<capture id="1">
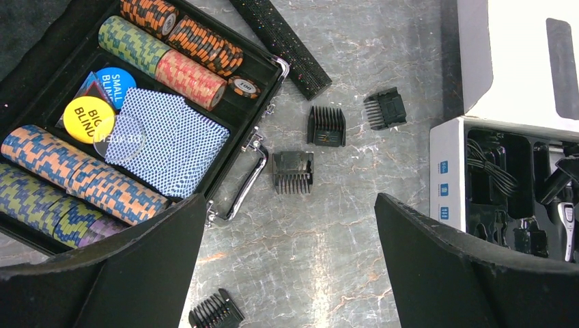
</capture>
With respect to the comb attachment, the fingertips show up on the left side of the frame.
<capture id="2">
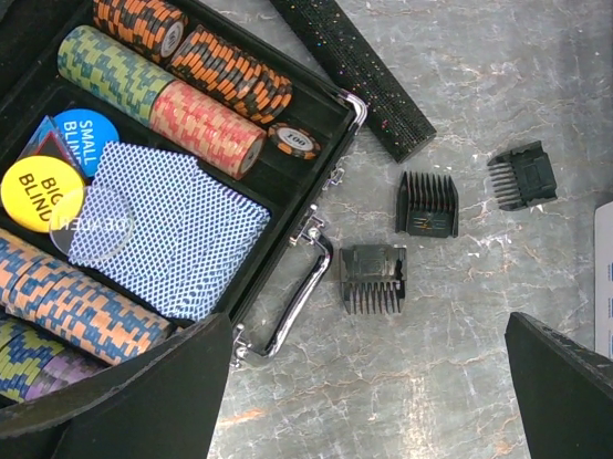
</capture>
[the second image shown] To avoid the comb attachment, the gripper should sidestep left.
